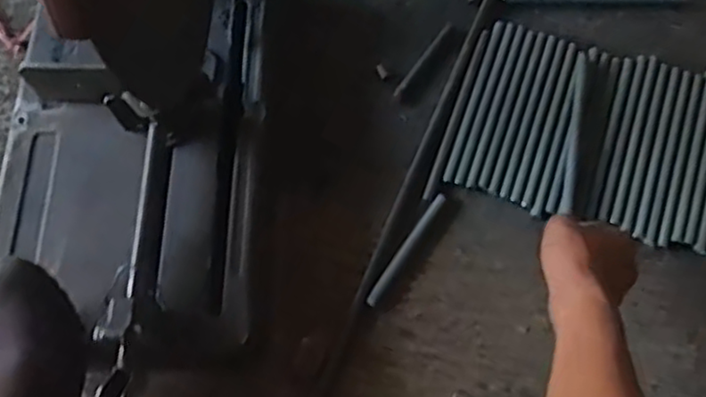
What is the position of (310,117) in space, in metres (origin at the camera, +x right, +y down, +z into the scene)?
(-0.046, -0.087, 0.743)

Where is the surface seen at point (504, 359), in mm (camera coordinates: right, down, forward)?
(144, 152, 651)

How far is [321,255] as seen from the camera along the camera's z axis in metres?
0.69

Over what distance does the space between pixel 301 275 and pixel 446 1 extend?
363mm

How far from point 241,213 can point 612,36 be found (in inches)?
17.74

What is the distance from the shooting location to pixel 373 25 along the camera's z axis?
0.79 meters

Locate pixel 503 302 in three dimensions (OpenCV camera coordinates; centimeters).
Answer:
(14.6, 10.1, 67.1)

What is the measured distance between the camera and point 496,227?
69.5 cm

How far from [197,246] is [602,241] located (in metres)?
0.35

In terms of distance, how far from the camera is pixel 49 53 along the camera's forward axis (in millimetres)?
721

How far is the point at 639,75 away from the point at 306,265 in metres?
0.41

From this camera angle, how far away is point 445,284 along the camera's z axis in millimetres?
677

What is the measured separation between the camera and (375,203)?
2.338 ft

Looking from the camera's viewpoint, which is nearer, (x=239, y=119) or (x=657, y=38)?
(x=239, y=119)

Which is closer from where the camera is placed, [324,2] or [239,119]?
[239,119]

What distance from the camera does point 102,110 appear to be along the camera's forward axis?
26.98 inches

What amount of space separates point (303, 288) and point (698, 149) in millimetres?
427

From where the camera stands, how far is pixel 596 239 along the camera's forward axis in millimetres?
562

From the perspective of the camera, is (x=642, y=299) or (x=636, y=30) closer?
(x=642, y=299)

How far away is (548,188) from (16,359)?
50.8 cm

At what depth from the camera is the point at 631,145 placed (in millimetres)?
712
